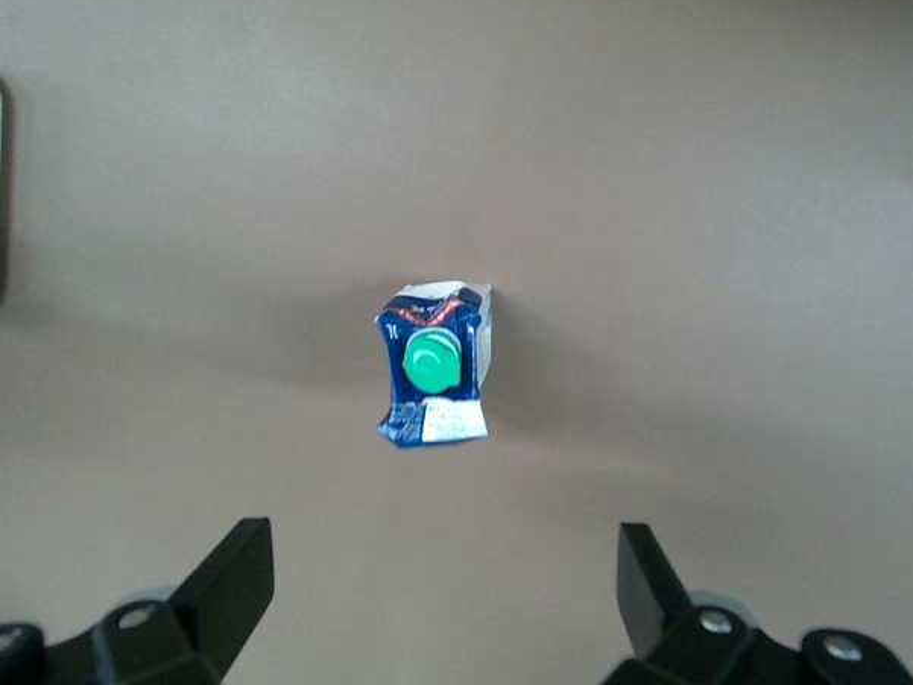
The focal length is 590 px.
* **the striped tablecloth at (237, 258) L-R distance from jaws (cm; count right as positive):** not in the image
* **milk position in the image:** (435, 368)
